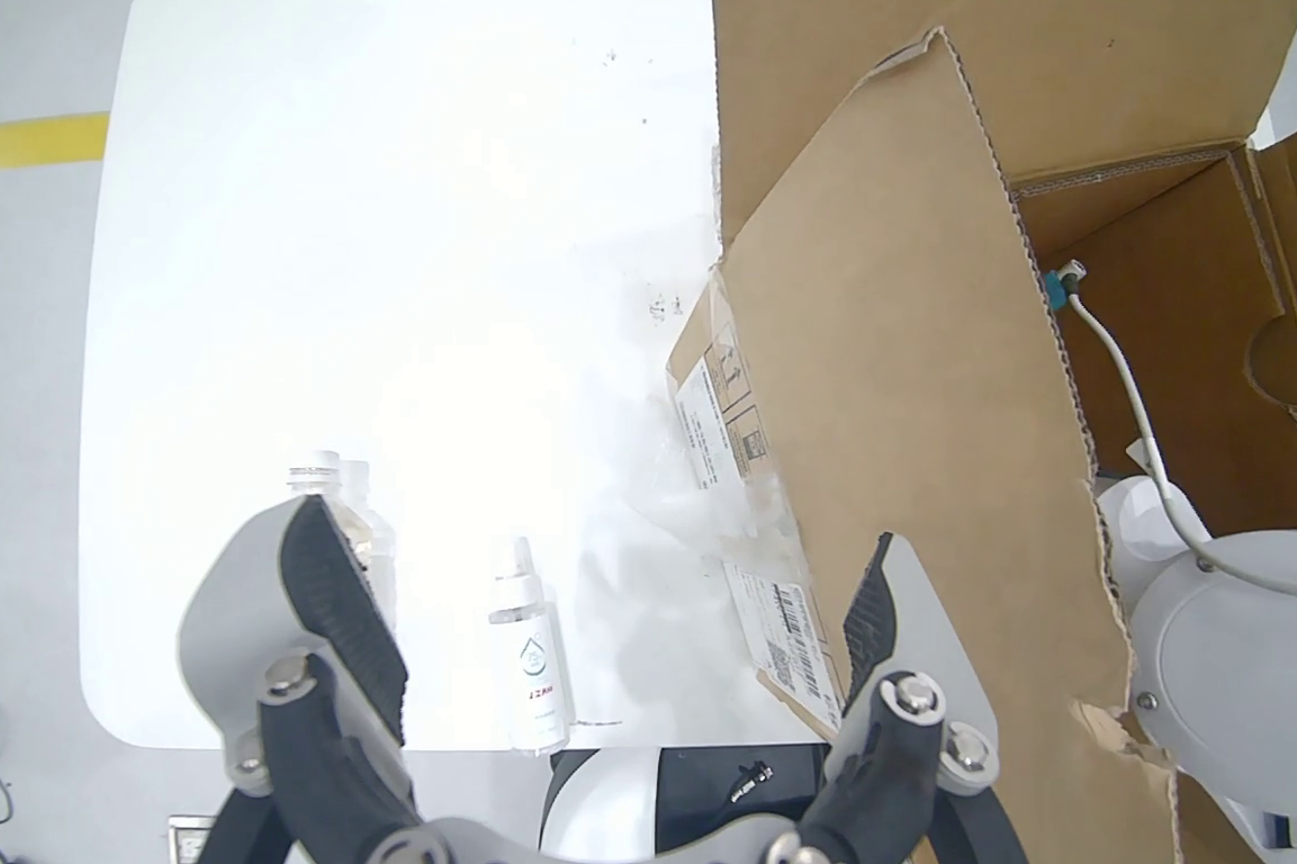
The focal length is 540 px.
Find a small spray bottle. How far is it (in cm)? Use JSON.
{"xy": [527, 657], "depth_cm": 34.5}
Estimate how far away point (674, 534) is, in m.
0.385
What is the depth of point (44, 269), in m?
0.928
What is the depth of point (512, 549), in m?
0.355
